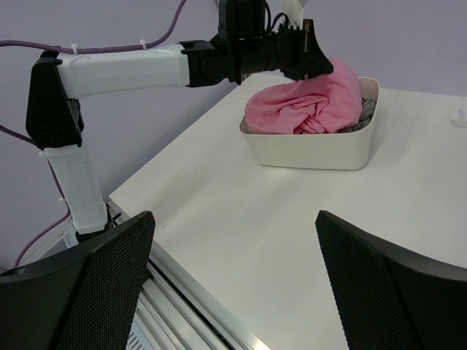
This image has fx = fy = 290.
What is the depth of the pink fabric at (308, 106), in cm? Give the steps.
Real span: about 24.3 cm
Endpoints: (253, 132), (358, 84)
Span in pixels = sqrt((358 - 253)^2 + (132 - 84)^2) = 115 px
Distance = focal length * real span / span in pixels = 290 * 24.3 / 115 = 61.3 cm
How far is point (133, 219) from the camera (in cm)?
13.0
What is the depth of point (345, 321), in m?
0.11
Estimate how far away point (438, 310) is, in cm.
5.9
